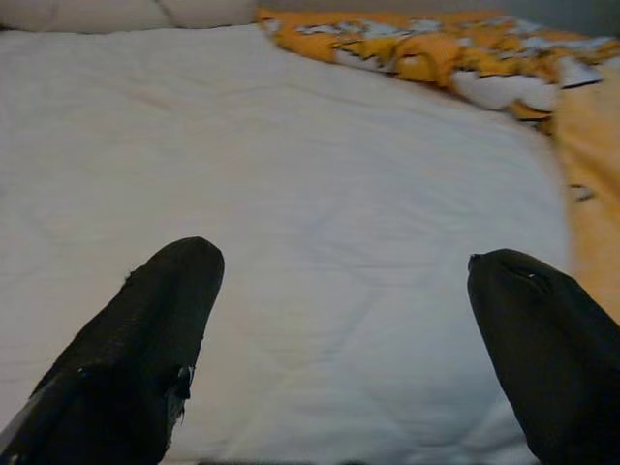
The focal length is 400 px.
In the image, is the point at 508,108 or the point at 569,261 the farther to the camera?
the point at 508,108

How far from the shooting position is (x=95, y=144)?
543 mm

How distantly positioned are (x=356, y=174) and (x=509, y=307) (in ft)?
1.40

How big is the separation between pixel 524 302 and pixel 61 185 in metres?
0.51

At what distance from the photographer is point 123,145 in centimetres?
54.3

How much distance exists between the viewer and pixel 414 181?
1.606 ft

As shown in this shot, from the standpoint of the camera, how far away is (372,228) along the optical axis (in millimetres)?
417

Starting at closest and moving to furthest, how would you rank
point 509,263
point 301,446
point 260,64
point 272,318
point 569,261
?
point 509,263, point 301,446, point 272,318, point 569,261, point 260,64

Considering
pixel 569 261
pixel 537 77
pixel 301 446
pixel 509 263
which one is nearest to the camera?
pixel 509 263

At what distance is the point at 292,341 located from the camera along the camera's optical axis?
31.4 cm

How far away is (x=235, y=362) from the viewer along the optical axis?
300mm

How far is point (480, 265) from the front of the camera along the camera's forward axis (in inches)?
3.75

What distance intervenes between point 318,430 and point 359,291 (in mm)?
118

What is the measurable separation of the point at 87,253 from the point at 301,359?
9.05 inches

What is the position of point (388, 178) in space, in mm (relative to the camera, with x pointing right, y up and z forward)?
(95, 67, 495)

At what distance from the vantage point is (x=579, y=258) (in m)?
0.37

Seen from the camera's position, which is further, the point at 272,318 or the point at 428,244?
the point at 428,244

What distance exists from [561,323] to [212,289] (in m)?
0.07

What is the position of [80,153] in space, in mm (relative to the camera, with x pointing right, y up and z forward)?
(-307, 105, 525)

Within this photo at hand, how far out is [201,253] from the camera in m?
0.10

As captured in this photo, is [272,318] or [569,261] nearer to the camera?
[272,318]

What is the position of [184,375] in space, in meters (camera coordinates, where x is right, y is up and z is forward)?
(-0.025, -0.028, 0.077)

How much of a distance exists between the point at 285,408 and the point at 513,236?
0.28 m
